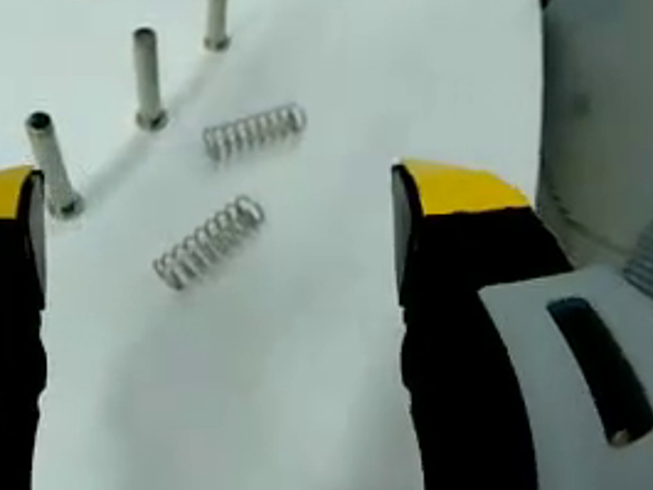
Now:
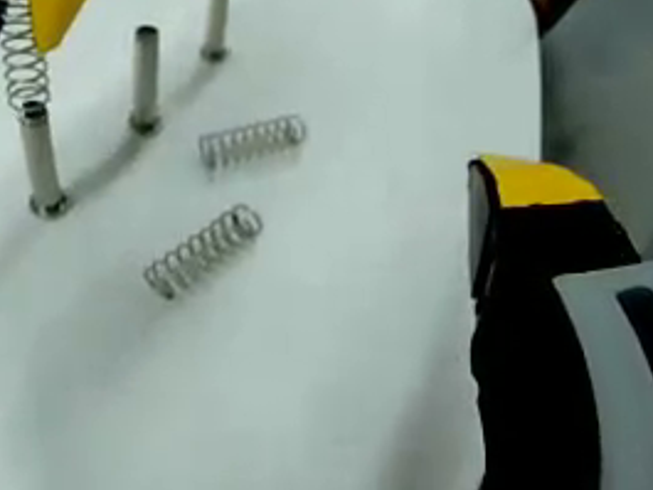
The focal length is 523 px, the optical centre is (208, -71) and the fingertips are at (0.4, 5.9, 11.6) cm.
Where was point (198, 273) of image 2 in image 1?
[204, 264]
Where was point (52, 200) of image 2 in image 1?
[67, 201]
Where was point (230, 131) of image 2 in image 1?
[232, 123]
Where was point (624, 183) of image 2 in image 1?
[621, 163]
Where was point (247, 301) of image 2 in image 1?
[251, 292]
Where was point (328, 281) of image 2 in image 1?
[328, 270]
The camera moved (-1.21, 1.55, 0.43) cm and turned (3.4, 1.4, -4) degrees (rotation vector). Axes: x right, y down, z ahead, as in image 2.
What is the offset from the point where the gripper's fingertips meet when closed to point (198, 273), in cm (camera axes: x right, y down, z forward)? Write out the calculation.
Same point in image 1: (204, 264)
Lens distortion: noticeable, but triangulation still works here
Without the rotation = (204, 264) rotated by (-3.4, -1.4, 4) degrees = (165, 308)
Parallax in y = 308 − 273 = 35 px
Pixels from centre = 308 − (-71) = 379 px
Depth = (focal length × move down − pixels from centre × move ahead) / parallax = (523 × 1.55 − 379 × 0.43) / 35 = (810.65 − 162.97) / 35 = 647.68 / 35 = 18.5 cm
Right of the camera ≈ -0.5 cm
Down from the camera ≈ 14.5 cm
From the fingertips = (right, down, depth) − fingertips = (-0.5, 14.5, 18.5) − (0.4, 5.9, 11.6) = (-0.9, 8.6, 6.9) cm
Would closing now pinch that exact spot? no
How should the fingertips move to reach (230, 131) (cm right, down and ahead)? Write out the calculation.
Same point in image 1: (232, 123)
Lens distortion: small
Without the rotation = (232, 123) rotated by (-3.4, -1.4, 4) degrees = (205, 160)
Parallax in y = 160 − 131 = 29 px
Pixels from centre = 160 − (-71) = 231 px
Depth = (focal length × move down − pixels from centre × move ahead) / parallax = (523 × 1.55 − 231 × 0.43) / 29 = (810.65 − 99.33) / 29 = 711.32 / 29 = 24.5 cm
Right of the camera ≈ 1.1 cm
Down from the camera ≈ 10.1 cm
From the fingertips = (right, down, depth) − fingertips = (1.1, 10.1, 24.5) − (0.4, 5.9, 11.6) = (0.7, 4.2, 12.9) cm
Would closing now pinch that exact spot? no
